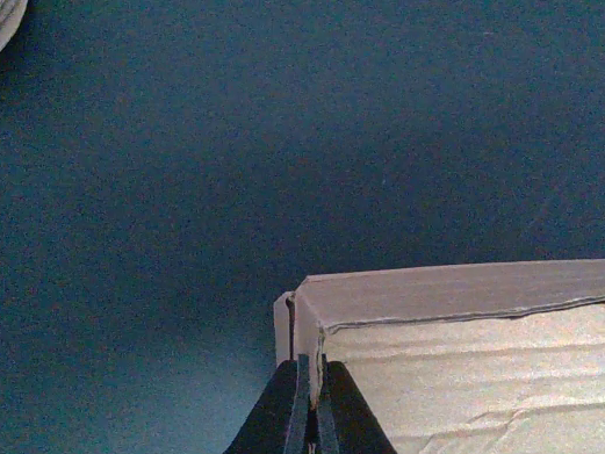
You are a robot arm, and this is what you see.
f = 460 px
Tell me which of pixel column 153, row 426 and pixel column 573, row 102 is more distant from the lens.
pixel column 573, row 102
Pixel column 150, row 429 is how far from pixel column 279, row 143?
135 millimeters
What distance is pixel column 49, row 239 from the camera at?
195 millimeters
Tell me the distance from the camera to pixel column 279, row 143.
214 millimeters
